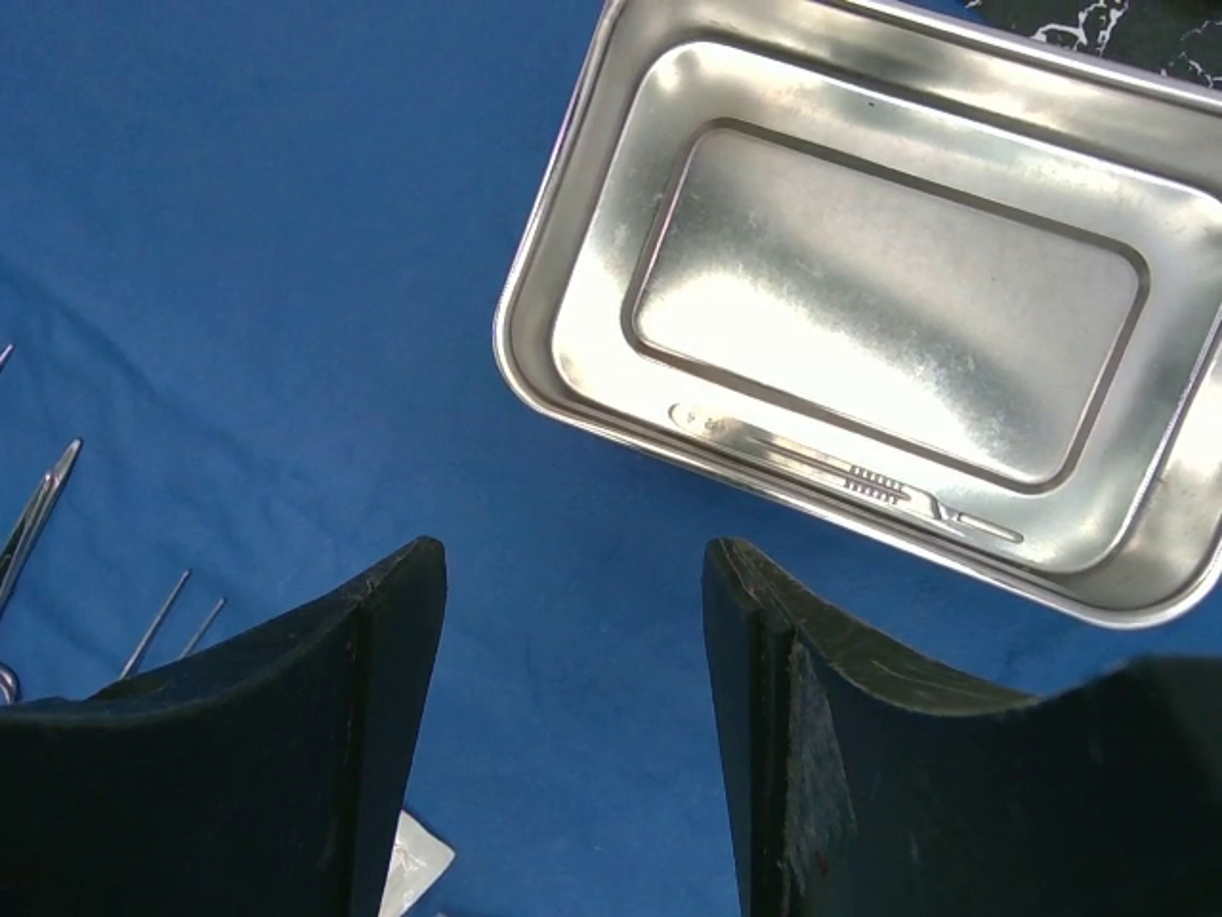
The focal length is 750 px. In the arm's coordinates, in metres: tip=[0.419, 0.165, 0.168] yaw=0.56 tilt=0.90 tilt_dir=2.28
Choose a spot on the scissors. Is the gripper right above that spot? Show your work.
Scissors: at (35, 514)
Where the gripper would land: (649, 510)
Error right in the image ≈ -0.275 m
Error up in the image ≈ -0.006 m
Image right, in the arm's axes = (cos(yaw), sin(yaw)) = (cos(0.56), sin(0.56)) = (0.847, 0.531)
Image up, in the arm's axes = (-sin(yaw), cos(yaw)) = (-0.531, 0.847)
Move = error right × image right + error up × image up = -0.275 × (0.847, 0.531) + (-0.006) × (-0.531, 0.847) = (-0.230, -0.151) m
Target = tip + move = (0.419, 0.165) + (-0.230, -0.151) = (0.189, 0.014) m
Length of the move = √((-0.230)² + (-0.151)²) = 0.275 m
Lined up (within 0.02 m)? 0.275 ≥ 0.02, so no
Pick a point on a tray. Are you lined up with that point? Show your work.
Tray: at (871, 262)
Where the gripper would land: (649, 510)
Error right in the image ≈ 0.082 m
Error up in the image ≈ 0.091 m
Image right, in the arm's axes = (cos(yaw), sin(yaw)) = (cos(0.56), sin(0.56)) = (0.847, 0.531)
Image up, in the arm's axes = (-sin(yaw), cos(yaw)) = (-0.531, 0.847)
Move = error right × image right + error up × image up = 0.082 × (0.847, 0.531) + 0.091 × (-0.531, 0.847) = (0.021, 0.121) m
Target = tip + move = (0.419, 0.165) + (0.021, 0.121) = (0.440, 0.286) m
Length of the move = √(0.021² + 0.121²) = 0.123 m
Lined up (within 0.02 m)? 0.123 ≥ 0.02, so no
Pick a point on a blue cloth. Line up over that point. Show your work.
Blue cloth: at (264, 201)
Where the gripper would land: (649, 510)
Error right in the image ≈ -0.160 m
Error up in the image ≈ 0.126 m
Image right, in the arm's axes = (cos(yaw), sin(yaw)) = (cos(0.56), sin(0.56)) = (0.847, 0.531)
Image up, in the arm's axes = (-sin(yaw), cos(yaw)) = (-0.531, 0.847)
Move = error right × image right + error up × image up = -0.160 × (0.847, 0.531) + 0.126 × (-0.531, 0.847) = (-0.202, 0.022) m
Target = tip + move = (0.419, 0.165) + (-0.202, 0.022) = (0.217, 0.187) m
Length of the move = √((-0.202)² + 0.022²) = 0.203 m
Lined up before moving (within 0.02 m)? 0.203 ≥ 0.02, so no
